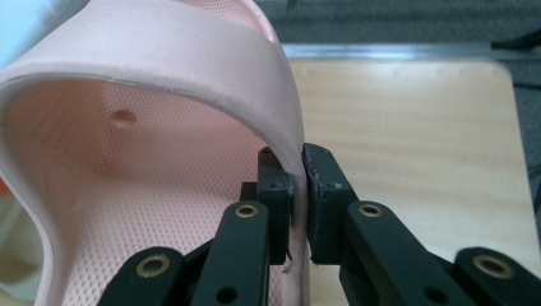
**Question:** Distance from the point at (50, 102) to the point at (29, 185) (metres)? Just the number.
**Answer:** 0.033

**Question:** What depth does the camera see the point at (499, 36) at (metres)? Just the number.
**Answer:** 1.029

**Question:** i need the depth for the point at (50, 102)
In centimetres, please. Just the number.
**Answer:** 11.0

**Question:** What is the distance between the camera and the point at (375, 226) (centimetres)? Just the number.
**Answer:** 6.6

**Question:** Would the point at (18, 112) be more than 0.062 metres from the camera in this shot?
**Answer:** Yes.

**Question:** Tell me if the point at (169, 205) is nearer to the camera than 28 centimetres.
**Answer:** Yes.

